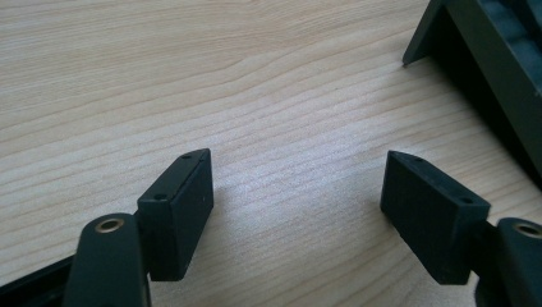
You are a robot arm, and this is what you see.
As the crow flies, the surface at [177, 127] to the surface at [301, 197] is 6.4 centimeters.
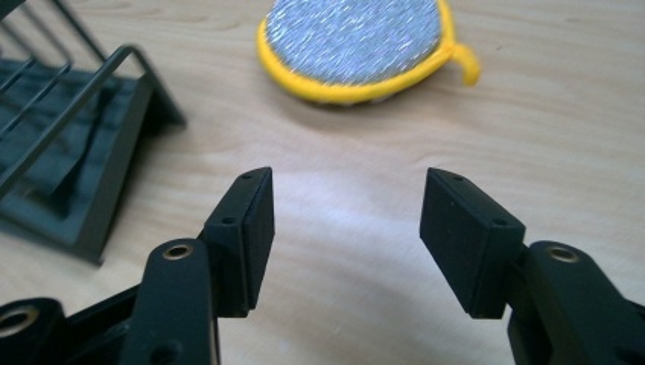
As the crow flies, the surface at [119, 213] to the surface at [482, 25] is 25.2 centimeters.
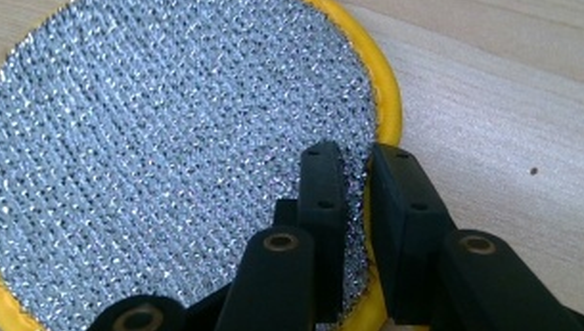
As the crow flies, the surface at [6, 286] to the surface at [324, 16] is 10.0 centimeters.
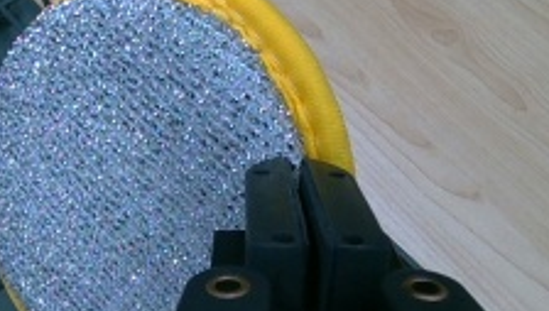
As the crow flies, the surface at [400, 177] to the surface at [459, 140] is 3.8 centimeters.
